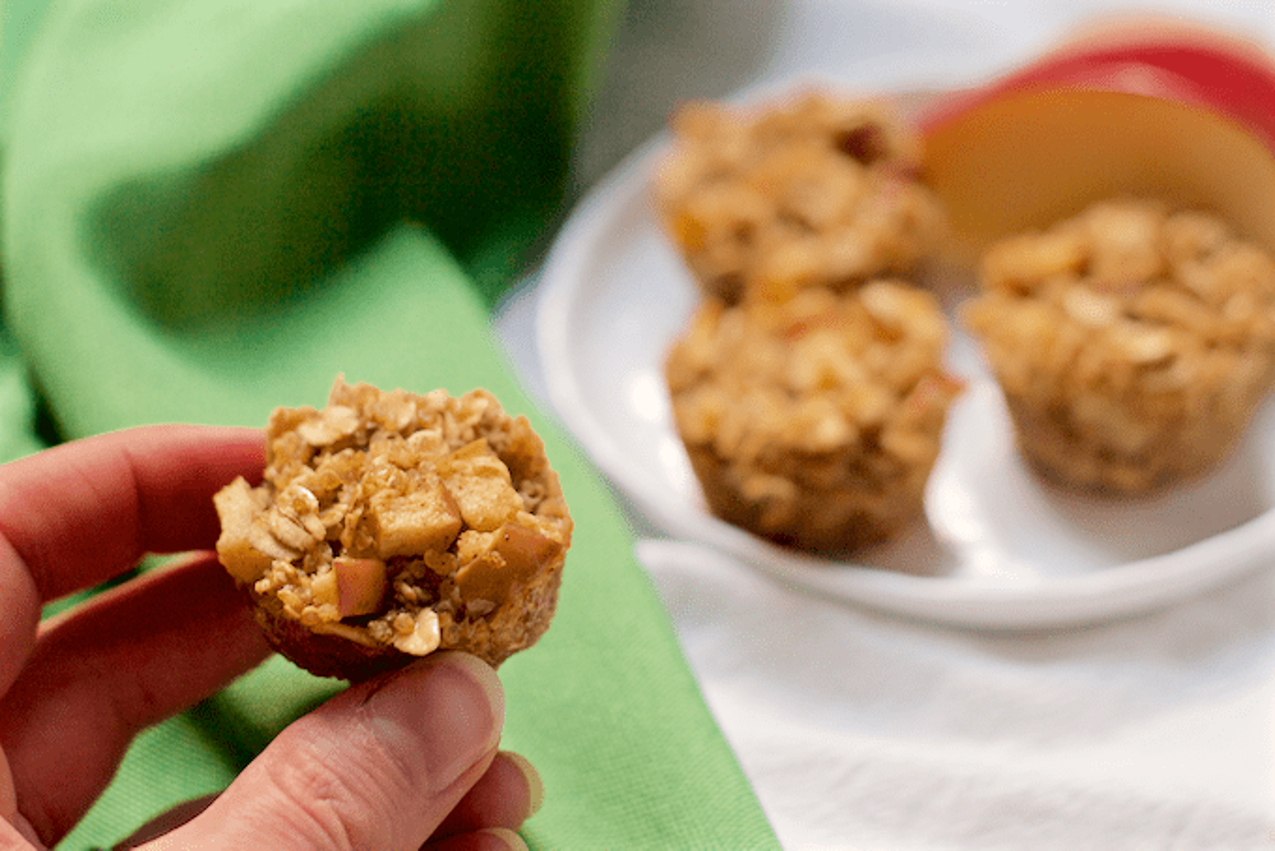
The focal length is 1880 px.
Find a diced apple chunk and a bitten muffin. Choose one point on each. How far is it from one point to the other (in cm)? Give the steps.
Diced apple chunk: at (505, 563), depth ~ 22.9 cm
Bitten muffin: at (396, 529), depth ~ 22.8 cm
Offset in the image plane ~ 1.4 cm
Depth offset = 22.9 - 22.8 = 0.1 cm
Total distance = sqrt(offset in the image plane**2 + depth offset**2) = sqrt(1.4**2 + 0.1**2) = 1.4 cm
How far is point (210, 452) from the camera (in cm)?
27.1
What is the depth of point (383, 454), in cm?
23.8
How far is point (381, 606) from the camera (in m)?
0.231
